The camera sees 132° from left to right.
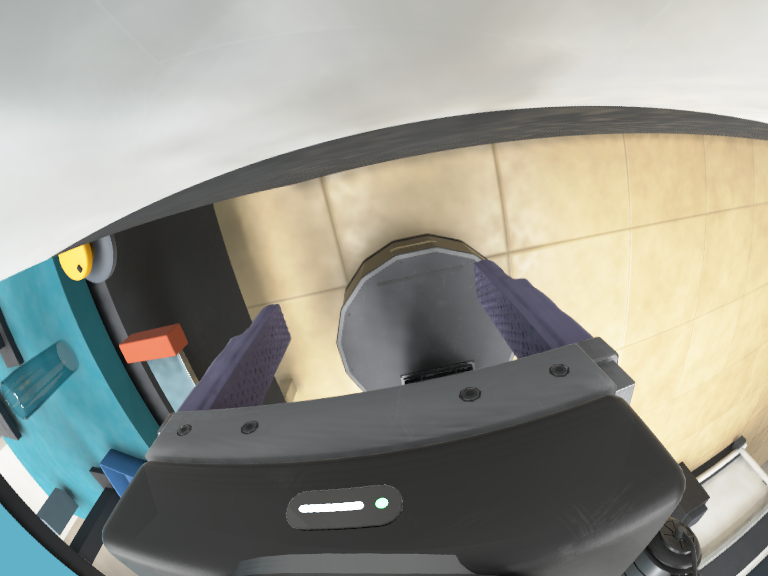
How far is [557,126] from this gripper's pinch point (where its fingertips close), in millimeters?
372

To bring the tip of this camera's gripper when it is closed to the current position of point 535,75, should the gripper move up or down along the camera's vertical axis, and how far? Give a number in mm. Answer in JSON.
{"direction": "up", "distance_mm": 74}

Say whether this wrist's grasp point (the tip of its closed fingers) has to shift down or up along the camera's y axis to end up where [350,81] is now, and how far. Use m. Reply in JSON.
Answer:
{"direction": "up", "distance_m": 0.056}

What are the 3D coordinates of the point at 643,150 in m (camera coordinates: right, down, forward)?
(1.085, -0.575, 1.018)

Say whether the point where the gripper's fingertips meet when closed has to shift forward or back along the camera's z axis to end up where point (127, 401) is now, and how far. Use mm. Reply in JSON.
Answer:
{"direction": "forward", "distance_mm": 292}

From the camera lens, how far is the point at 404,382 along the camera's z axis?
1.028 meters

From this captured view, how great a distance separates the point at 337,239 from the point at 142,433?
85.8 cm

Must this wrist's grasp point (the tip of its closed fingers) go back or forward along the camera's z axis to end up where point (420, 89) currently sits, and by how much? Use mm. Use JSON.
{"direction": "back", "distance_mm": 97}

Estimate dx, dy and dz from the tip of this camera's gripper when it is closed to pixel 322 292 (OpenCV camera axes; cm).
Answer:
(-22.3, 0.8, 103.2)

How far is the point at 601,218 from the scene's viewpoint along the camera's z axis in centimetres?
112.4

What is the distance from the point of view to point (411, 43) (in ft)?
0.160

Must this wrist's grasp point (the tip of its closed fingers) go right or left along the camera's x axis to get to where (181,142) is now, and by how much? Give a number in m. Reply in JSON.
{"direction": "left", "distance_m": 0.051}

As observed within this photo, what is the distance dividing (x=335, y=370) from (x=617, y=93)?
1.335m

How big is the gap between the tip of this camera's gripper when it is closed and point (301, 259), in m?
1.035

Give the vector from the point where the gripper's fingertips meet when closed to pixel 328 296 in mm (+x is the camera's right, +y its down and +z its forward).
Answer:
(-202, 23, 1037)

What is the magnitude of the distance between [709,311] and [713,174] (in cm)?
79.7

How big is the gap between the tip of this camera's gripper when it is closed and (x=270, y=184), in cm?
43.6

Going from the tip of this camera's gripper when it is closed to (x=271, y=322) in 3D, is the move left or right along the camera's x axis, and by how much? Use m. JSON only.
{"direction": "left", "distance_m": 0.055}

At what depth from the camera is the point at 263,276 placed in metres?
1.192

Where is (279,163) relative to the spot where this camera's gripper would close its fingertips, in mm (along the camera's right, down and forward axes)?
(-72, -97, 34)
